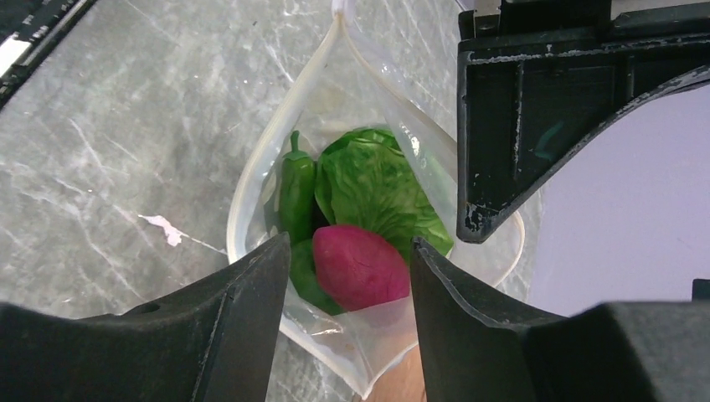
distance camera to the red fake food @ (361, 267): 216 millimeters
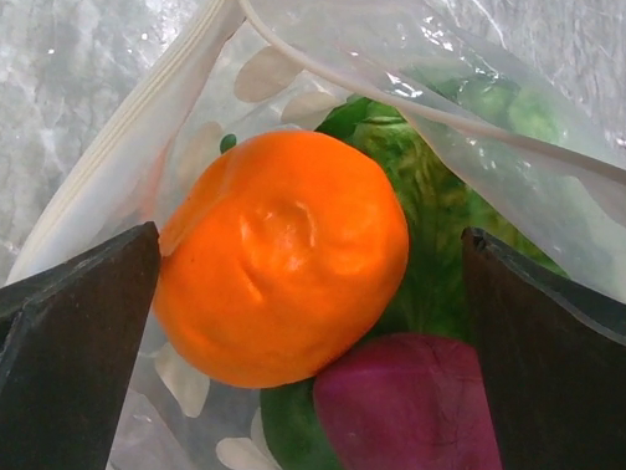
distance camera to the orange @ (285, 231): 143 millimeters
